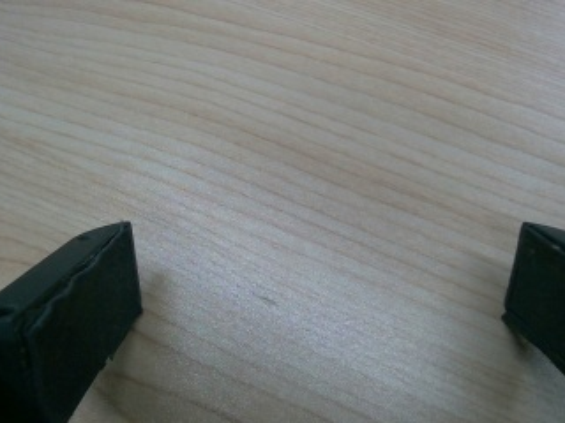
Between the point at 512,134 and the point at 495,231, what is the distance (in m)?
0.036

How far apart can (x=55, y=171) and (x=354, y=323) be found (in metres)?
0.096

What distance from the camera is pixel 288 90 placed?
0.128m

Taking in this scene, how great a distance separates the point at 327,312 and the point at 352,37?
3.93 inches

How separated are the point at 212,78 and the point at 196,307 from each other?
78mm

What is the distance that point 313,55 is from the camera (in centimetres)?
13.5

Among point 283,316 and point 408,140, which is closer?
point 283,316

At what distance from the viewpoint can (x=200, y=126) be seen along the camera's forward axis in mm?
122

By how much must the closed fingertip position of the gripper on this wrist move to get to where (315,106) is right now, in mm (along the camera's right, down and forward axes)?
(0, -41, 12)

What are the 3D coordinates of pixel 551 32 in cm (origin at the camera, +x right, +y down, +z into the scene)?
(10.0, -6.6, 13.9)

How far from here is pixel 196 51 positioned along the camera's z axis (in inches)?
5.39

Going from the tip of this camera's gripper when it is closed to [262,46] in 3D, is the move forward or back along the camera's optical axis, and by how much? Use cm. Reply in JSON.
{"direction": "forward", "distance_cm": 2.5}

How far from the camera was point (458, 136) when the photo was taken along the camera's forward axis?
0.118 m

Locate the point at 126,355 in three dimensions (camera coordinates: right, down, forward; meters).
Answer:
(-0.037, 0.034, 0.091)

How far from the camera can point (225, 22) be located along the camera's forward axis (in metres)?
0.144

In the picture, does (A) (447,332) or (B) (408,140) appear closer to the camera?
(A) (447,332)

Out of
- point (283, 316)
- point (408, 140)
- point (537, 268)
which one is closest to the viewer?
point (537, 268)

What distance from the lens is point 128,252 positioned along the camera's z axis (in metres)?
0.077

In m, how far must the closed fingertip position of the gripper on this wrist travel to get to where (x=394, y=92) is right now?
0.055

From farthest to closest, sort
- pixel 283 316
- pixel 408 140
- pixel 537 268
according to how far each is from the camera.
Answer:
1. pixel 408 140
2. pixel 283 316
3. pixel 537 268

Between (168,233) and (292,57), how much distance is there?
0.248ft

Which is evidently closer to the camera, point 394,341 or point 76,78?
point 394,341

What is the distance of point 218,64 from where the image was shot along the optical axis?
0.134 metres

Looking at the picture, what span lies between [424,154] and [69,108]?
0.375ft

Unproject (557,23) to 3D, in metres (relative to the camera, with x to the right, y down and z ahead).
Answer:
(0.103, -0.071, 0.141)

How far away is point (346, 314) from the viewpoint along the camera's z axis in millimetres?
94

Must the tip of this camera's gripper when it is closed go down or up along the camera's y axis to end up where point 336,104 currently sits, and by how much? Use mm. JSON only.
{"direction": "up", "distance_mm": 41}
